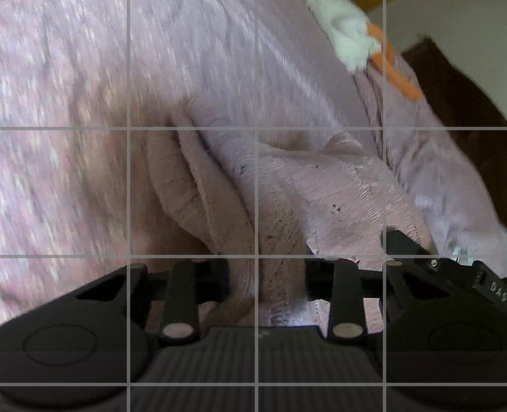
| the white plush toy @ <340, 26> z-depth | 88.0cm |
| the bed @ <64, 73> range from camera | 16.2cm |
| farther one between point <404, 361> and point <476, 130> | point <476, 130> |
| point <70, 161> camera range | 15.7cm |
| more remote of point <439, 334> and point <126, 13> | point <126, 13> |
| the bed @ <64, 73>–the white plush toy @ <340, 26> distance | 101.6cm |
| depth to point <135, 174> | 19.4cm |
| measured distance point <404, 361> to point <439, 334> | 1.3cm |
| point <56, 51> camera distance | 15.7cm |
